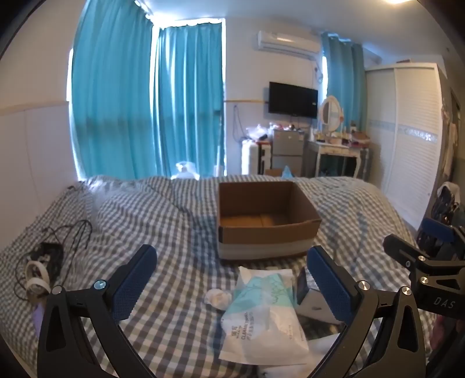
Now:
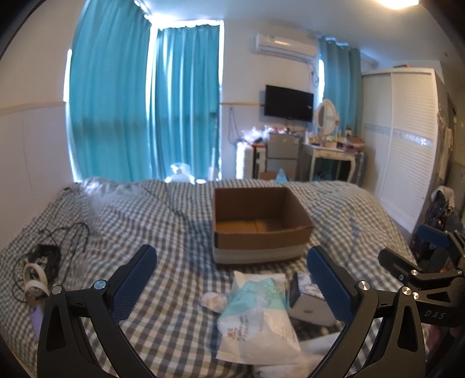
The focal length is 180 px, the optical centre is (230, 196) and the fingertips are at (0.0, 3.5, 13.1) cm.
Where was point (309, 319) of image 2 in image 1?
[317, 317]
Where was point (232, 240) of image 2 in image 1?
[237, 235]
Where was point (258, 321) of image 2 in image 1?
[264, 318]
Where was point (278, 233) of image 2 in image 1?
[284, 227]
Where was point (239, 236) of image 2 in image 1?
[244, 231]
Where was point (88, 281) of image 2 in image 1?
[88, 277]
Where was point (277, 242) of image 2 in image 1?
[284, 237]
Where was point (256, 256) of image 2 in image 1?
[262, 251]
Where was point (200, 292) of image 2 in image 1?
[203, 289]
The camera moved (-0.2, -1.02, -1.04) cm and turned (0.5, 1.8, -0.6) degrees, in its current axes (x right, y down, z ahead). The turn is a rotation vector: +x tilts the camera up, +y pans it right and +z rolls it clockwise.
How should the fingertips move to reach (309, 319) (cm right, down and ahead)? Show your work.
Match in image 1: (317, 317)
Lens distortion: too large to triangulate
Depth ≈ 20.6 cm
Right of the camera ≈ 11.9 cm
Down from the camera ≈ 18.8 cm
Offset = (right, down, depth) − fingertips = (11.9, 18.8, 20.6) − (0.0, 3.5, 13.1) = (11.9, 15.3, 7.5) cm
Between the fingers? no
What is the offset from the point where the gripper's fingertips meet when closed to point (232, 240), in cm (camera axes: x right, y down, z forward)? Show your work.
Match in image 1: (237, 235)
Lens distortion: small
Without the rotation = (237, 235) rotated by (-0.5, -1.8, 0.6) degrees = (231, 237)
Shift in y = 237 − 240 = -3 px, too small to triangulate
Depth ≈ 33.8 cm
Right of the camera ≈ 0.3 cm
Down from the camera ≈ 8.5 cm
Offset = (right, down, depth) − fingertips = (0.3, 8.5, 33.8) − (0.0, 3.5, 13.1) = (0.3, 5.0, 20.7) cm
Between the fingers? no
